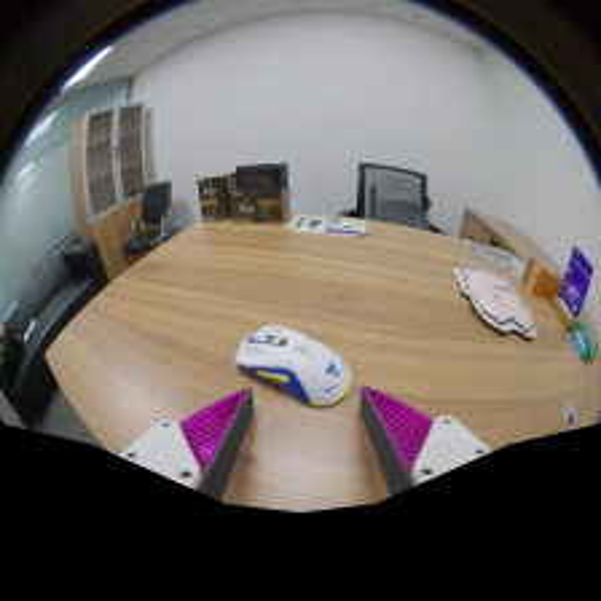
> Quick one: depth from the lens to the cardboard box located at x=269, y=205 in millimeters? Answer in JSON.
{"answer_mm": 589}
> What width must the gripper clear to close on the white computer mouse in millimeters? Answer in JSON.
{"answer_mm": 57}
